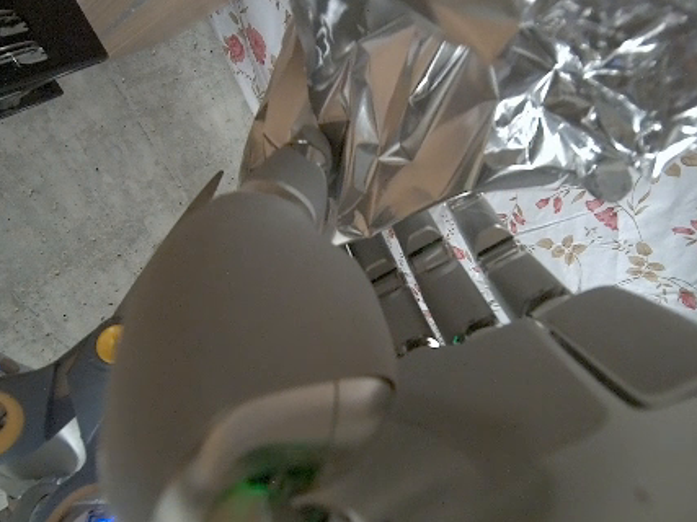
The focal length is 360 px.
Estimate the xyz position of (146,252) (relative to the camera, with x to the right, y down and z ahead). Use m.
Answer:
(-0.453, -0.019, 0.841)

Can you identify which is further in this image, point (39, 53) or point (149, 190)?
point (149, 190)

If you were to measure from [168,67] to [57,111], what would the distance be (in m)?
0.241

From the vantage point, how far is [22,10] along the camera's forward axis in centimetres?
26.4

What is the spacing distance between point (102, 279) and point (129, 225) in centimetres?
11.6

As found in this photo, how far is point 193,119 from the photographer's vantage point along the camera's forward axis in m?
0.888

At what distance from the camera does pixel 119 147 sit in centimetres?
78.5

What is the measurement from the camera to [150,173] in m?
0.833

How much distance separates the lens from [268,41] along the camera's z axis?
708 mm

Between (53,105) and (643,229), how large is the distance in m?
1.014

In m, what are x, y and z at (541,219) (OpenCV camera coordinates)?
(0.316, -0.063, 0.580)

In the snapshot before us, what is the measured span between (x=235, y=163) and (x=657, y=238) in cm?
90.3

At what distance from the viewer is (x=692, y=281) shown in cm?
49.4

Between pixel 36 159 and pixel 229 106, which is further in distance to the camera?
pixel 229 106

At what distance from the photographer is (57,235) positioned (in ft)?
2.376

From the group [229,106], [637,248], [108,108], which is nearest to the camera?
[637,248]

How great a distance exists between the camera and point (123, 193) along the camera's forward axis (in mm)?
797

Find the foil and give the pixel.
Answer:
(536,54)
